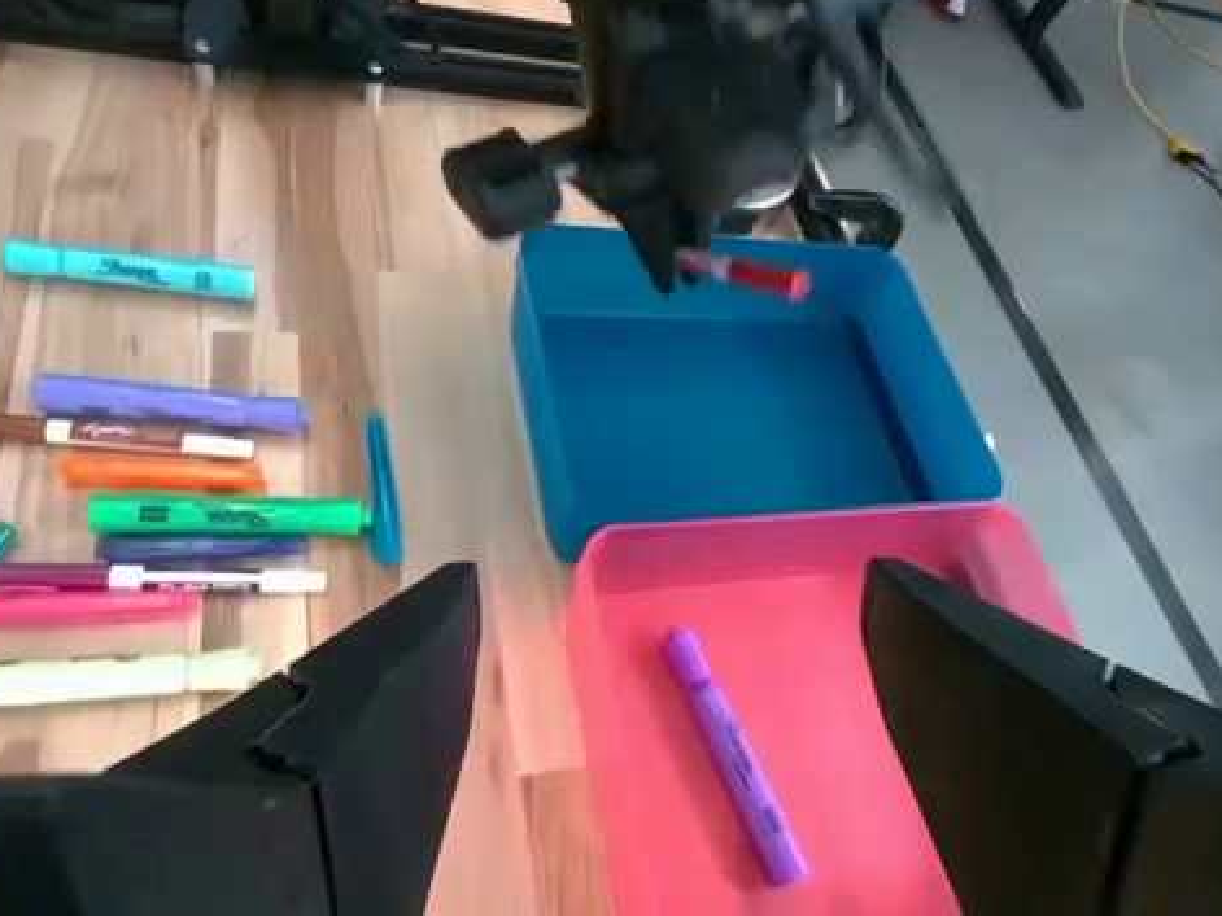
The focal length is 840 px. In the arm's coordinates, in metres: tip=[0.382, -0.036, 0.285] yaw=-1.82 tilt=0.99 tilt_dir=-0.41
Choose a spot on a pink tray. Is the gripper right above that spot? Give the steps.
Pink tray: at (751, 579)
Spot straight below the gripper: (461, 892)
Error right in the picture ≈ 0.142 m
Error up in the picture ≈ 0.159 m
Picture right, in the arm's axes = (cos(yaw), sin(yaw)) = (cos(-1.82), sin(-1.82)) = (-0.247, -0.969)
Picture up, in the arm's axes = (-sin(yaw), cos(yaw)) = (0.969, -0.247)
Move = error right * picture right + error up * picture up = 0.142 * (-0.247, -0.969) + 0.159 * (0.969, -0.247) = (0.119, -0.177) m
Goal = tip + move = (0.382, -0.036) + (0.119, -0.177) = (0.501, -0.213) m
Distance to move = sqrt(0.119^2 + (-0.177)^2) = 0.213 m
Lined up (within 0.02 m)? 0.213 >= 0.02, so no
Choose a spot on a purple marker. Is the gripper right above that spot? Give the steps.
Purple marker: at (71, 395)
Spot straight below the gripper: (461, 892)
Error right in the picture ≈ -0.207 m
Error up in the picture ≈ 0.198 m
Picture right, in the arm's axes = (cos(yaw), sin(yaw)) = (cos(-1.82), sin(-1.82)) = (-0.247, -0.969)
Picture up, in the arm's axes = (-sin(yaw), cos(yaw)) = (0.969, -0.247)
Move = error right * picture right + error up * picture up = -0.207 * (-0.247, -0.969) + 0.198 * (0.969, -0.247) = (0.243, 0.152) m
Goal = tip + move = (0.382, -0.036) + (0.243, 0.152) = (0.625, 0.116) m
Distance to move = sqrt(0.243^2 + 0.152^2) = 0.287 m
Lined up (within 0.02 m)? 0.287 >= 0.02, so no
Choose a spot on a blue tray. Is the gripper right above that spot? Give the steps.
Blue tray: at (727, 400)
Spot straight below the gripper: (461, 892)
Error right in the picture ≈ 0.137 m
Error up in the picture ≈ 0.280 m
Picture right, in the arm's axes = (cos(yaw), sin(yaw)) = (cos(-1.82), sin(-1.82)) = (-0.247, -0.969)
Picture up, in the arm's axes = (-sin(yaw), cos(yaw)) = (0.969, -0.247)
Move = error right * picture right + error up * picture up = 0.137 * (-0.247, -0.969) + 0.280 * (0.969, -0.247) = (0.237, -0.202) m
Goal = tip + move = (0.382, -0.036) + (0.237, -0.202) = (0.619, -0.238) m
Distance to move = sqrt(0.237^2 + (-0.202)^2) = 0.311 m
Lined up (within 0.02 m)? 0.311 >= 0.02, so no
